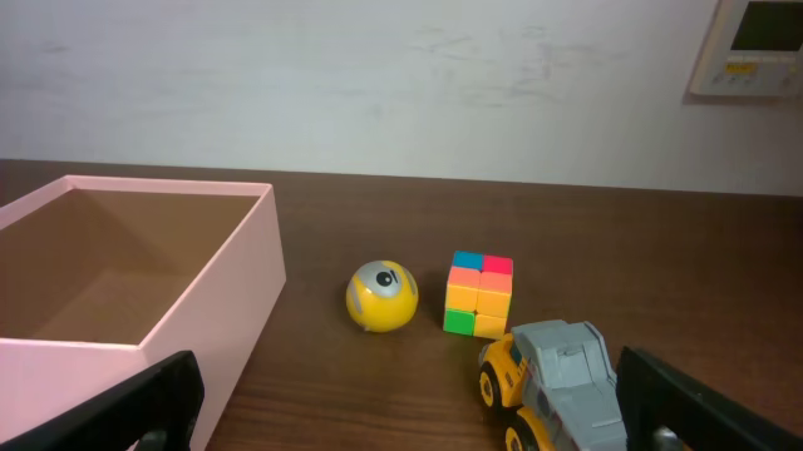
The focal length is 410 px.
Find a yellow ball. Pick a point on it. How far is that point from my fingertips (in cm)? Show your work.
Where the fingertips would meet: at (397, 373), depth ≈ 9.5 cm
Yellow ball: at (382, 297), depth ≈ 30.4 cm
Forward = object depth - fingertip depth = 30.4 - 9.5 = 20.9 cm
Right of the fingertips ≈ -1.2 cm
Down from the fingertips ≈ 2.0 cm
Straight-line distance = √(forward² + right² + down²) = √(20.9² + (-1.2)² + 2.0²) = 21.0 cm
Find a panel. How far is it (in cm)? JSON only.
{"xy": [750, 46], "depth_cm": 49.5}
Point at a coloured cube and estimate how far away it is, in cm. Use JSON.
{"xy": [478, 292], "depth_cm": 31.3}
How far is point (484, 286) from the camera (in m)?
0.315
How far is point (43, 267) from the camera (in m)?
0.329
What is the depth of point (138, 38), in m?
0.556
